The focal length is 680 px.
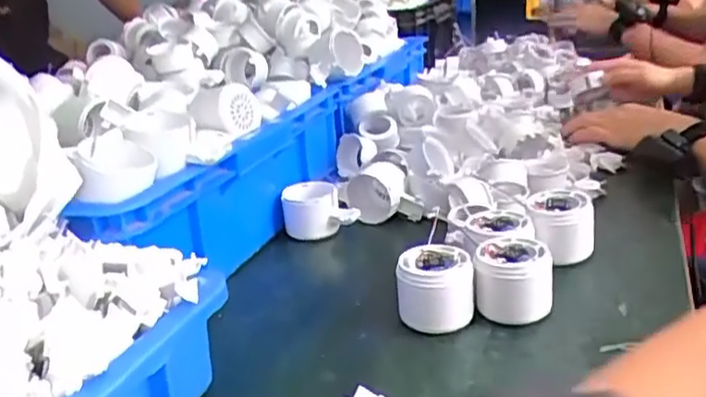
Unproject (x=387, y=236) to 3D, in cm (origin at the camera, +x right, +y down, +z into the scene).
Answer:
(3.8, 4.2, 73.4)

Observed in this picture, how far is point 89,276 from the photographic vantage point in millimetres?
401

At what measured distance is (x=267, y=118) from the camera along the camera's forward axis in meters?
0.702

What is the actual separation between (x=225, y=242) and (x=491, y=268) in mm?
353

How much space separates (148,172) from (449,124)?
1.416ft

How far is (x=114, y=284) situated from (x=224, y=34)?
526mm

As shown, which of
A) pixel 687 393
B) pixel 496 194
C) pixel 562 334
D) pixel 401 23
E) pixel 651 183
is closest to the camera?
pixel 687 393

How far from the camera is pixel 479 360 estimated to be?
474 mm

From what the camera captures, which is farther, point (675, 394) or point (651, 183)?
point (651, 183)

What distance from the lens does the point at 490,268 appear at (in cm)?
50.6

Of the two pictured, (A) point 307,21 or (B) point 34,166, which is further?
(A) point 307,21

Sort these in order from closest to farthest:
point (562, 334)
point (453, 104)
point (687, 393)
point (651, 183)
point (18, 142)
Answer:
point (687, 393) < point (18, 142) < point (562, 334) < point (651, 183) < point (453, 104)

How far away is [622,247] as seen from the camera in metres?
0.620

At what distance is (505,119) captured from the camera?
0.843 meters

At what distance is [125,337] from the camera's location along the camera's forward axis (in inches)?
15.31

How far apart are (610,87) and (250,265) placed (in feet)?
2.219

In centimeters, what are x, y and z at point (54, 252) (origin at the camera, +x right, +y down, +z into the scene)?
(-17.8, 3.2, 40.3)

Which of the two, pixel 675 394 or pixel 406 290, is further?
pixel 406 290

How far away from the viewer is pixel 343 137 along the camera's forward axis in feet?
2.708

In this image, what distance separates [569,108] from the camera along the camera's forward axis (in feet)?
3.504

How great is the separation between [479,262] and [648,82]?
669 mm

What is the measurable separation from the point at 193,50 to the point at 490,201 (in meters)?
0.399

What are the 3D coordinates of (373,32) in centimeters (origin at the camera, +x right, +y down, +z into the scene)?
(3.0, -24.1, 98.3)
